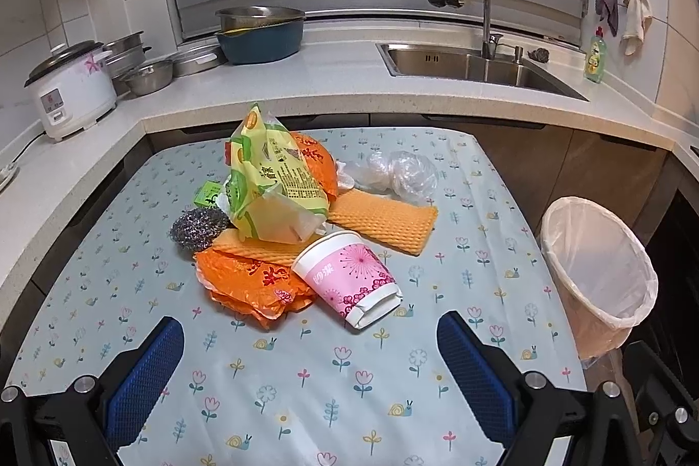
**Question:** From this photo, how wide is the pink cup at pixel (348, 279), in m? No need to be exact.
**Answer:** About 0.10 m

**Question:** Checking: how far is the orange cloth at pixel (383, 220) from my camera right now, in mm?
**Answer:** About 353 mm

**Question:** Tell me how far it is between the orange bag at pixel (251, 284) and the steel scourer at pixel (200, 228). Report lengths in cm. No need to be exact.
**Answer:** About 11 cm

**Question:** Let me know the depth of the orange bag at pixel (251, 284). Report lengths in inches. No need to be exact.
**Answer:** About 12 in

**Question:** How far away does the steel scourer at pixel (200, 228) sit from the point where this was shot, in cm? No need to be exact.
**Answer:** About 35 cm

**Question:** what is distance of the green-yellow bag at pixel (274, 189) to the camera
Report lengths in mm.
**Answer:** About 267 mm

